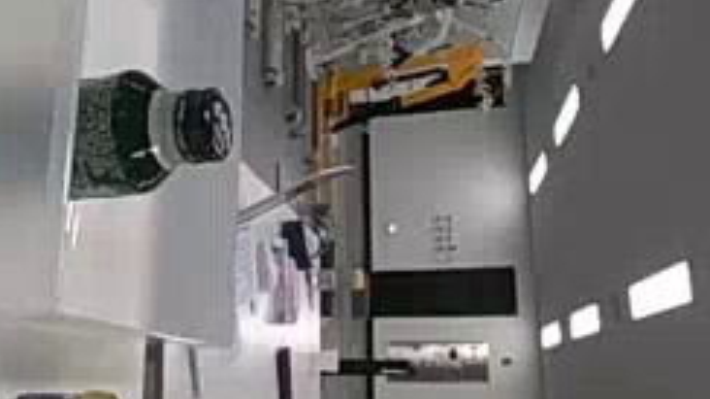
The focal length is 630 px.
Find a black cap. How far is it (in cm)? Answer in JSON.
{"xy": [205, 112], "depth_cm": 31.2}
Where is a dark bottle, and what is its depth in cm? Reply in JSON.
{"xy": [152, 129], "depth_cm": 31.2}
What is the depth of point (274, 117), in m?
4.358
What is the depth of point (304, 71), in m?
5.215
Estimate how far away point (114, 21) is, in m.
0.519
